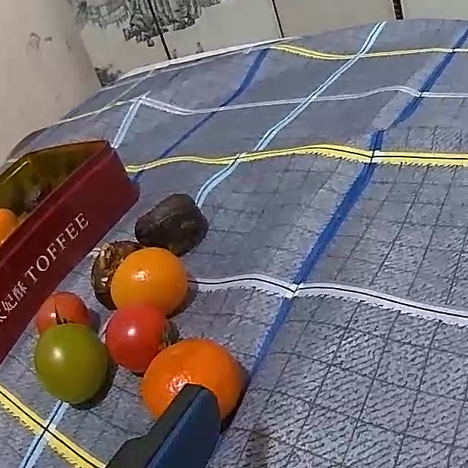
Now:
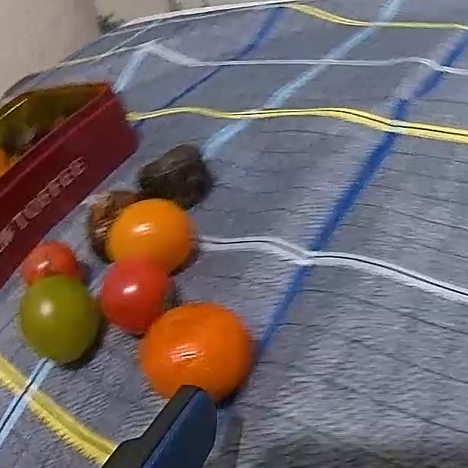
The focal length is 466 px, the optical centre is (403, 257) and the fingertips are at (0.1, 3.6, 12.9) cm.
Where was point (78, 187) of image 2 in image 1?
[83, 240]
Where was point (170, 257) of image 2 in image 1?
[168, 300]
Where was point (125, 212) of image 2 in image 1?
[126, 261]
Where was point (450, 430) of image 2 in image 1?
[426, 441]
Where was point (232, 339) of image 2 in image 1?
[225, 369]
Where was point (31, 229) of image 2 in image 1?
[42, 283]
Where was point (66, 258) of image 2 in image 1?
[76, 307]
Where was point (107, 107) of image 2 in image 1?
[107, 161]
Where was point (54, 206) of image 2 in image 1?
[62, 260]
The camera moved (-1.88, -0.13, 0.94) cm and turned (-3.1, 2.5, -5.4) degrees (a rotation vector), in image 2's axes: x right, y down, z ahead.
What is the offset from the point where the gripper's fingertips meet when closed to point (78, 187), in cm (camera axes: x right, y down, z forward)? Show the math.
Same point in image 1: (83, 240)
Lens distortion: noticeable, but triangulation still works here
Corrected for the turn = (83, 240) rotated by (3.1, -2.5, 5.4) degrees = (55, 182)
Disparity in x = 55 - 78 = -23 px
Pixels from centre = 55 - 403 = -348 px
Depth = (focal length × move right - pixels from centre × move ahead) / disparity = (466 × (-1.88) - (-348) × 0.94) / (-23) = (-876.08 - (-327.12)) / (-23) = -548.96 / (-23) = 23.9 cm
Right of the camera ≈ -20.5 cm
Down from the camera ≈ -4.4 cm
From the fingertips = (right, down, depth) - fingertips = (-20.5, -4.4, 23.9) - (0.1, 3.6, 12.9) = (-20.6, -8.0, 11.0) cm
Is that point where the fingertips would close? no
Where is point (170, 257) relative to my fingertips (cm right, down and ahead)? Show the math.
Same point in image 1: (168, 300)
Lens distortion: too large to triangulate
Depth ≈ 18.2 cm
Right of the camera ≈ -10.0 cm
Down from the camera ≈ 0.0 cm
From the fingertips = (right, down, depth) - fingertips = (-10.0, 0.0, 18.2) - (0.1, 3.6, 12.9) = (-10.1, -3.6, 5.3) cm
Is that point where the fingertips would close? no
